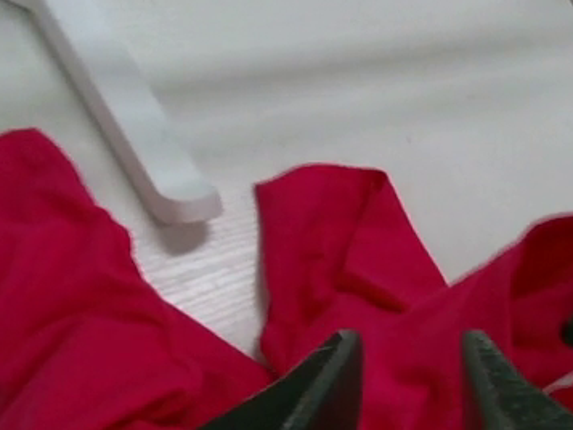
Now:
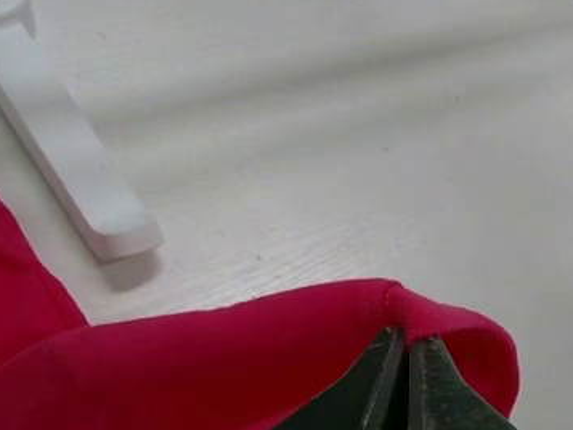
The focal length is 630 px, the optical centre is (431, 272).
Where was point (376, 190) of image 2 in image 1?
[400, 178]
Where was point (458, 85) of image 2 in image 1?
[472, 86]
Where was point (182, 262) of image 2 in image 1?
[231, 230]
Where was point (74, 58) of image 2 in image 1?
[128, 22]
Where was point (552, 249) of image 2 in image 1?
hidden
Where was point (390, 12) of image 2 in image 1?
[414, 8]
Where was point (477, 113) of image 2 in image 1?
[488, 114]
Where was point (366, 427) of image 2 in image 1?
on the gripper
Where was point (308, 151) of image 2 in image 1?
[342, 135]
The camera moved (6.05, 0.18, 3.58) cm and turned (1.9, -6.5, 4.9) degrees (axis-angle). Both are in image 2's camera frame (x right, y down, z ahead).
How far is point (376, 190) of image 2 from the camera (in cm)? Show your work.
Same point in image 1: (400, 178)
Lens distortion: small
With the camera's turn undone = (400, 178) rotated by (-1.9, 6.5, -4.9) degrees = (464, 199)
Disparity in x = 464 - 376 = 88 px
Pixels from centre = 464 - 431 = 33 px
Depth = (focal length * move right - pixels from centre * move ahead) / disparity = (630 * 6.05 - 33 * 3.58) / 88 = (3811.5 - 118.14) / 88 = 3693.36 / 88 = 42.0 cm
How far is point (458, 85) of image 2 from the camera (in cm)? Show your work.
Same point in image 1: (472, 86)
Lens distortion: small
With the camera's turn undone = (472, 86) rotated by (-1.9, 6.5, -4.9) degrees = (528, 100)
Disparity in x = 528 - 458 = 70 px
Pixels from centre = 528 - 431 = 97 px
Depth = (focal length * move right - pixels from centre * move ahead) / disparity = (630 * 6.05 - 97 * 3.58) / 70 = (3811.5 - 347.26) / 70 = 3464.24 / 70 = 49.5 cm
